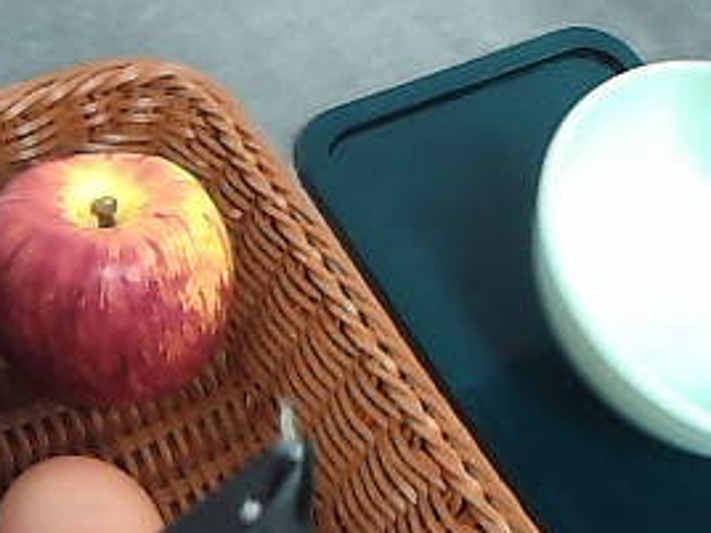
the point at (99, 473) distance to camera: 14.1in
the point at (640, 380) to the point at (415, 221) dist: 5.2in
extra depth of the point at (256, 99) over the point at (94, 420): 3.9in
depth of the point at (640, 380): 14.4in
